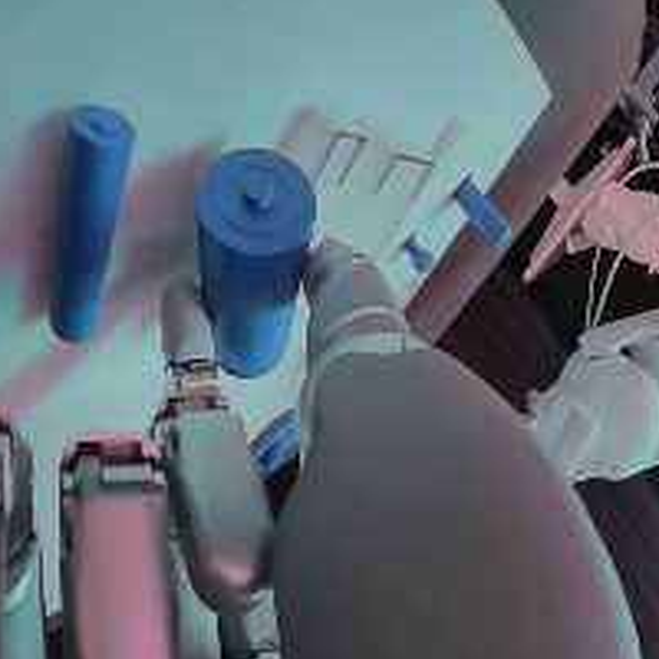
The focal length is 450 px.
(1) If I'm looking through this camera, how far away is the spot at pixel column 140, row 354?
Solution: Close to 6.2 inches.
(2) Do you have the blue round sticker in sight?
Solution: Nope.
(3) how far apart the spot at pixel column 469, row 212 and the spot at pixel column 568, row 67
Solution: About 6.3 inches.
